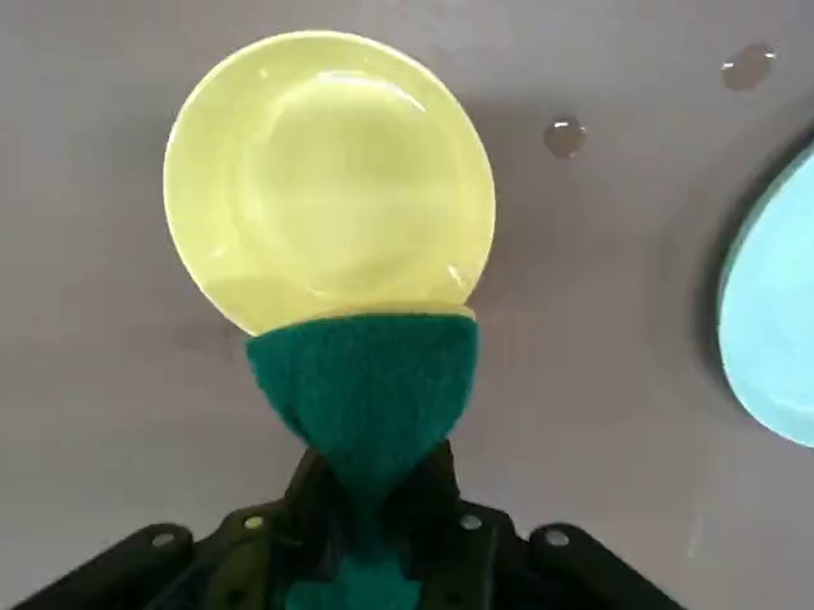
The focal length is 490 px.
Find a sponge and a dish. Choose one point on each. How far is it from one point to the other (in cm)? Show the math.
Sponge: at (365, 395), depth ~ 12.7 cm
Dish: at (328, 172), depth ~ 20.7 cm
Offset in the image plane ~ 8.3 cm
Depth offset = 20.7 - 12.7 = 8.0 cm
Straight-line distance = sqrt(offset in the image plane**2 + depth offset**2) = sqrt(8.3**2 + 8.0**2) = 11.5 cm
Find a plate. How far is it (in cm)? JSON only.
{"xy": [775, 319], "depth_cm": 23.4}
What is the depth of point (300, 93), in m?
0.190
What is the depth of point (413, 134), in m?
0.195
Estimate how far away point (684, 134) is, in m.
0.204
